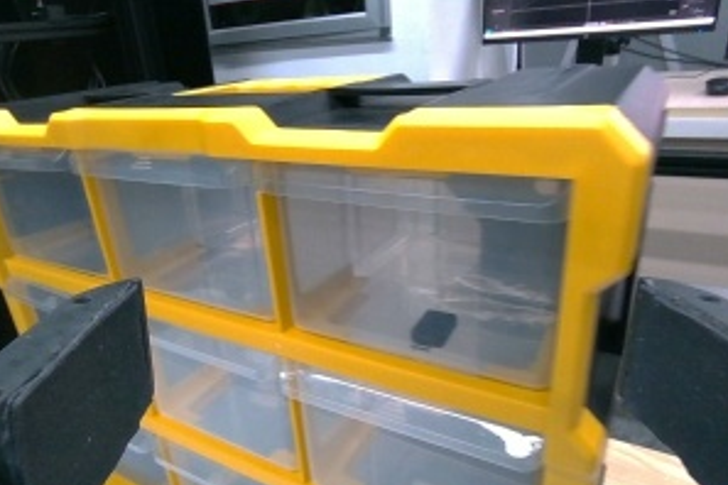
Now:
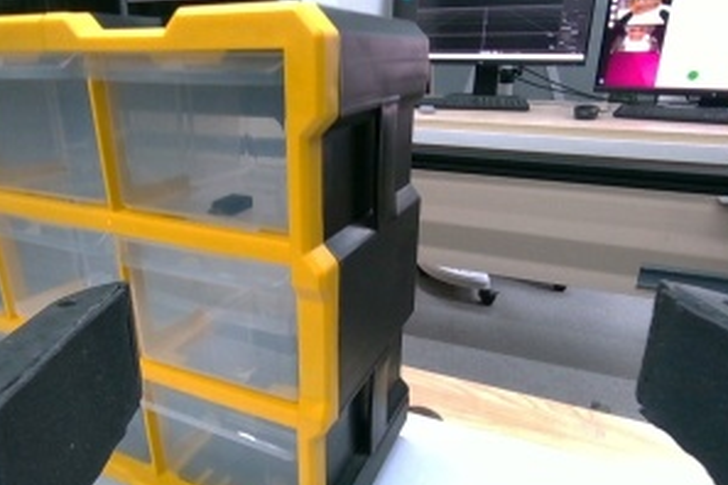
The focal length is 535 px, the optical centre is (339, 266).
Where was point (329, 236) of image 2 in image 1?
[591, 395]
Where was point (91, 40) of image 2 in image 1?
[268, 148]
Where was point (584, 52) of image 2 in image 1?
[714, 14]
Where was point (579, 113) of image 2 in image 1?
[713, 89]
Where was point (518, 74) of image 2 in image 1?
[625, 44]
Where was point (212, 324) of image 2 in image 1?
[407, 468]
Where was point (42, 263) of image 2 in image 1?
[191, 370]
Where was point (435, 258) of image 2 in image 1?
hidden
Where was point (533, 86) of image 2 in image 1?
[644, 57]
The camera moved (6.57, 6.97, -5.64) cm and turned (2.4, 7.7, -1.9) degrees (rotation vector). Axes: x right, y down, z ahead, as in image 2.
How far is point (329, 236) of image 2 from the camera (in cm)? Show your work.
In image 1: (591, 395)
Lens distortion: small
Without the rotation = (591, 395) rotated by (-2.4, -7.7, 1.9) degrees = (506, 419)
Disparity in y = 419 - 236 = 183 px
Pixels from centre = 419 - 266 = 153 px
Depth = (focal length * move down - pixels from centre * move ahead) / disparity = (535 * 6.97 - 153 * (-5.64)) / 183 = (3728.95 - (-862.92)) / 183 = 4591.87 / 183 = 25.1 cm
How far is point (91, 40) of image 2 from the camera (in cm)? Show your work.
In image 1: (268, 148)
Lens distortion: small
Without the rotation = (268, 148) rotated by (-2.4, -7.7, 1.9) degrees = (198, 165)
Disparity in y = 165 - 40 = 125 px
Pixels from centre = 165 - 266 = -101 px
Depth = (focal length * move down - pixels from centre * move ahead) / disparity = (535 * 6.97 - (-101) * (-5.64)) / 125 = (3728.95 - 569.64) / 125 = 3159.31 / 125 = 25.3 cm
